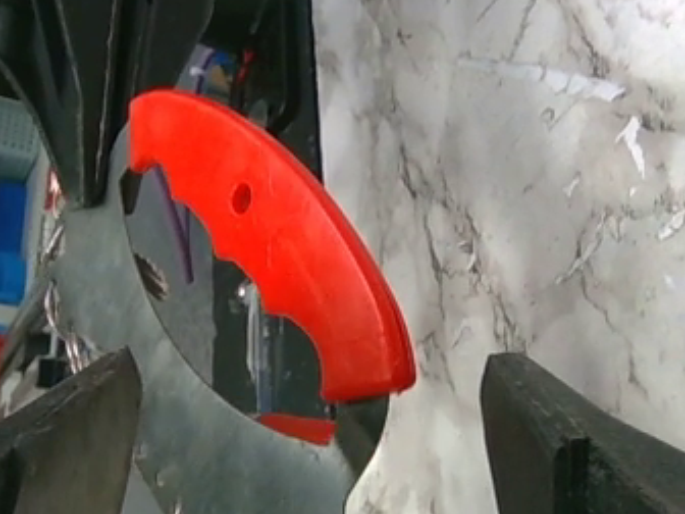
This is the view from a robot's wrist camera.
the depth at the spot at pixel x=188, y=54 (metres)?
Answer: 0.242
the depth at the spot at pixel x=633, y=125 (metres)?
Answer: 0.241
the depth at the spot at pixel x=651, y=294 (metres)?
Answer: 0.223
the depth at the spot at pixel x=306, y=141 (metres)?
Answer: 0.433
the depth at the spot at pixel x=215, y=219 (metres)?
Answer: 0.180
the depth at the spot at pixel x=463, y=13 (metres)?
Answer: 0.329
